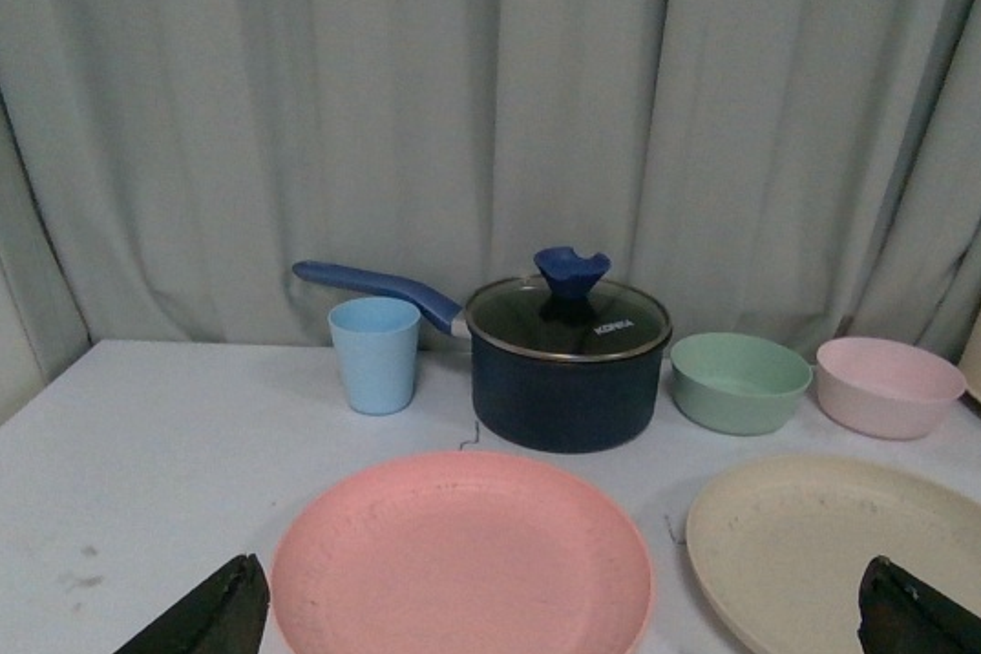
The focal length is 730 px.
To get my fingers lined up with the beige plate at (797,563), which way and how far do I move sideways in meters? 0.197 m right.
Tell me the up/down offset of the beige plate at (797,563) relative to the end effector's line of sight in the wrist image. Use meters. 0.254 m down.
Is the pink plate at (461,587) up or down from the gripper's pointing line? Down.
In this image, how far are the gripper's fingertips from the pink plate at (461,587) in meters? Roughly 0.364 m.
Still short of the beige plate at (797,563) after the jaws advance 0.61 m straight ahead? No.
